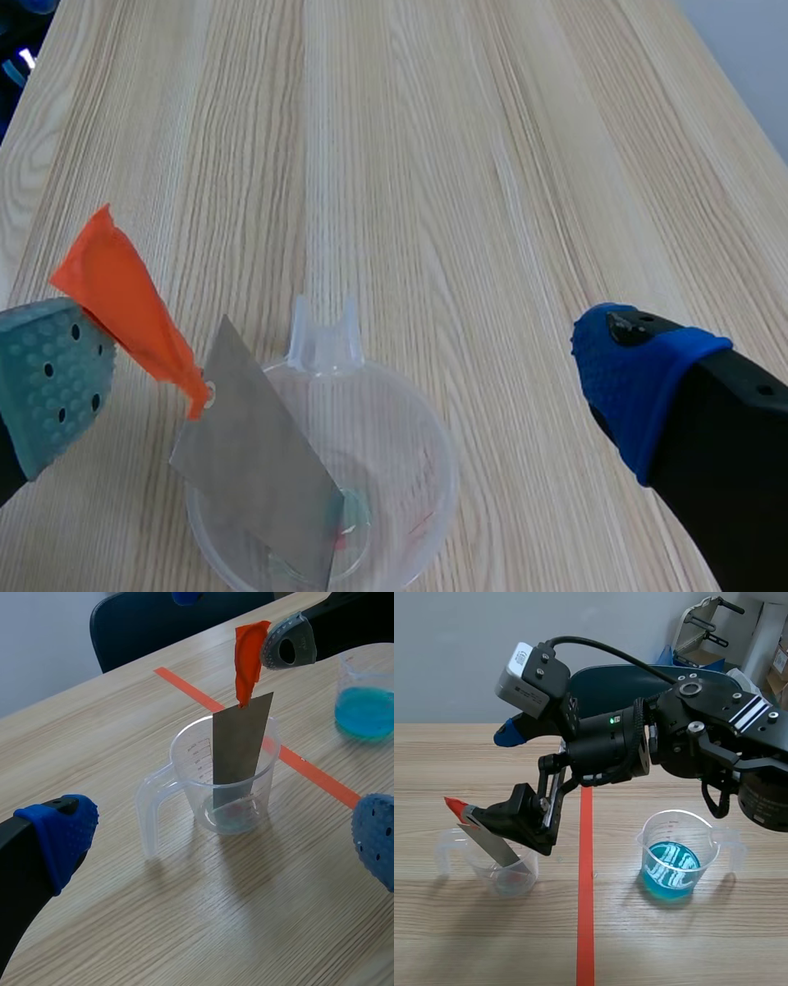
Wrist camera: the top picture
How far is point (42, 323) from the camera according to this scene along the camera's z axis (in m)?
0.092

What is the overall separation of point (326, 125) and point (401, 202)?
0.307 feet

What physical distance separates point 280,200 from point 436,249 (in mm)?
110

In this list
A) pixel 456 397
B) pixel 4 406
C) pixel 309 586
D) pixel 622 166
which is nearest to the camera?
pixel 4 406

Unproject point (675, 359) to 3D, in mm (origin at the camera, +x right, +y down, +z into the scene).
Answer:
(42, 10, 84)

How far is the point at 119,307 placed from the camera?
10.4cm

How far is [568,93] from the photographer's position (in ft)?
1.624

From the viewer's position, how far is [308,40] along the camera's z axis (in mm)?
491

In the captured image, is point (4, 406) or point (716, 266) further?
point (716, 266)

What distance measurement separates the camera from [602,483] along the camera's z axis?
11.79 inches

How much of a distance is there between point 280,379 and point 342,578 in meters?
0.103

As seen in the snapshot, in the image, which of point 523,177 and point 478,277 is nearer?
point 478,277

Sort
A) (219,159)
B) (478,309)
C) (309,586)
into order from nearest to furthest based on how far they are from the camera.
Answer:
(309,586) < (478,309) < (219,159)

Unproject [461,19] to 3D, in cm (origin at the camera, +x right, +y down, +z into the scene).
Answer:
(6.4, -26.2, 53.9)

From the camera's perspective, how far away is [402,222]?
0.388 m

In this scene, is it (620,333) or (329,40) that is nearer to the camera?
(620,333)

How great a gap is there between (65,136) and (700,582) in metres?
0.472

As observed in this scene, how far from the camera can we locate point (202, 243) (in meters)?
0.357

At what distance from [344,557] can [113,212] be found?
0.256 meters

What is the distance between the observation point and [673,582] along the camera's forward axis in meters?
0.274

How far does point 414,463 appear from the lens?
291 mm

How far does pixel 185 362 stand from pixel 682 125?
503mm

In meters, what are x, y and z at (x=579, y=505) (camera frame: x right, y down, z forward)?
(0.097, 0.110, 0.291)
